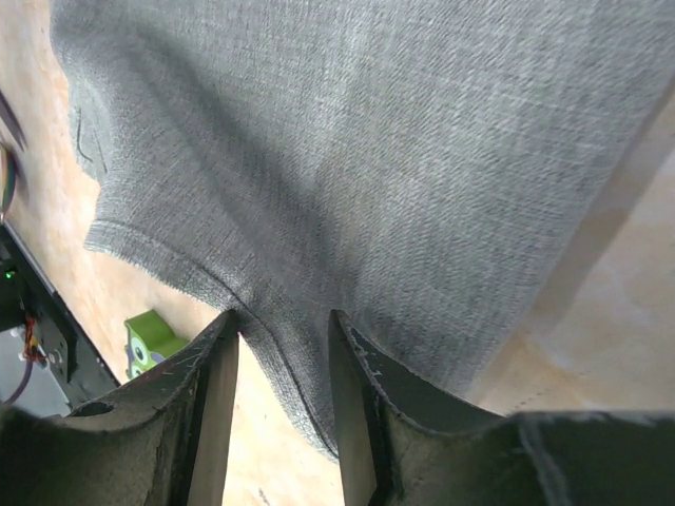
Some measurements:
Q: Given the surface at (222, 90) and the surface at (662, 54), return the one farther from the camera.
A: The surface at (222, 90) is the more distant one.
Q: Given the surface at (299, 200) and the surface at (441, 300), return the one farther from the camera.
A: The surface at (299, 200) is the more distant one.
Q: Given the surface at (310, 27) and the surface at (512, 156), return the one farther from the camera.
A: The surface at (310, 27) is the more distant one.
